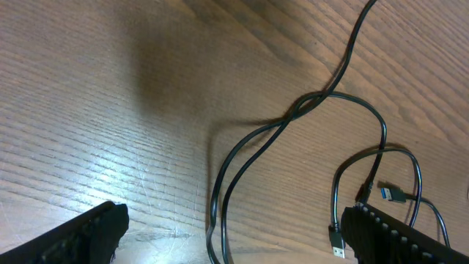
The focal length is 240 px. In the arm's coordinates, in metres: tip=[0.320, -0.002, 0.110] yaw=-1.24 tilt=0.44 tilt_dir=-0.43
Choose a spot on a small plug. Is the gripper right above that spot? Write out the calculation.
Small plug: pixel (338, 244)
Going straight down, the gripper lands at: (192, 151)
Gap right in the picture ≈ 0.160 m
Gap up in the picture ≈ -0.115 m
Picture right, in the arm's axes = (cos(yaw), sin(yaw)) = (cos(-1.24), sin(-1.24)) = (0.325, -0.946)
Picture up, in the arm's axes = (-sin(yaw), cos(yaw)) = (0.946, 0.325)
Move = gap right × picture right + gap up × picture up = 0.160 × (0.325, -0.946) + (-0.115) × (0.946, 0.325) = (-0.057, -0.189) m
Goal = tip + move = (0.320, -0.002) + (-0.057, -0.189) = (0.263, -0.191) m
Distance to move = √((-0.057)² + (-0.189)²) = 0.197 m
Lined up (within 0.02 m)? 0.197 ≥ 0.02, so no
